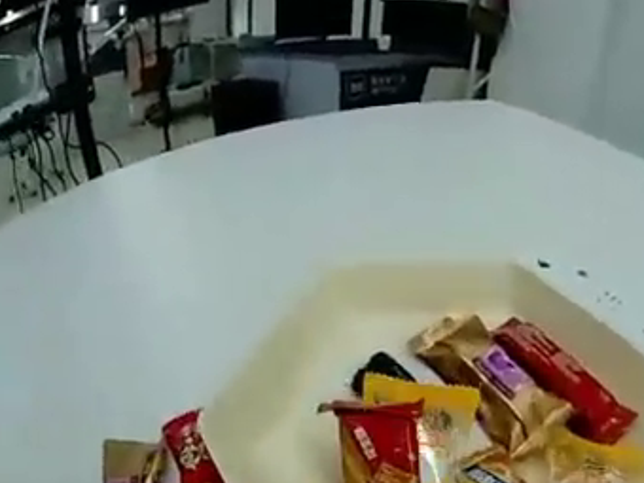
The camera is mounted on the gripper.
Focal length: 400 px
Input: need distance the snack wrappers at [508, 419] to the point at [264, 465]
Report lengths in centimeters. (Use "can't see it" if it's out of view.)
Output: That's roughly 11 centimetres.
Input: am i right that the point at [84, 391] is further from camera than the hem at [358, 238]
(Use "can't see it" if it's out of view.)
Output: can't see it
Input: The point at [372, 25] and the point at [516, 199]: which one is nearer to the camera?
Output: It's the point at [516, 199].
